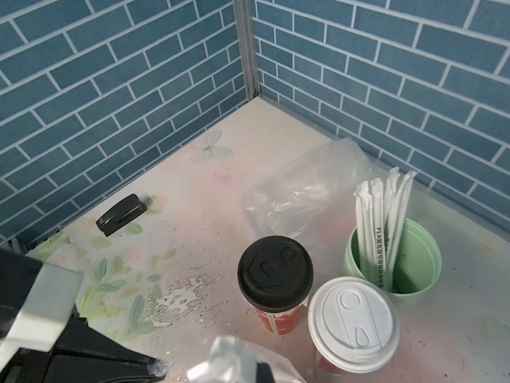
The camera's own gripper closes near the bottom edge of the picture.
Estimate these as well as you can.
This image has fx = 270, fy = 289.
(1) With respect to the gripper, is the mint-green cup located on the left or on the right?
Solution: Right
(2) Along the direction of approach, how far does the mint-green cup lie ahead of the tips (cm)? No need to be exact.
Solution: 25cm
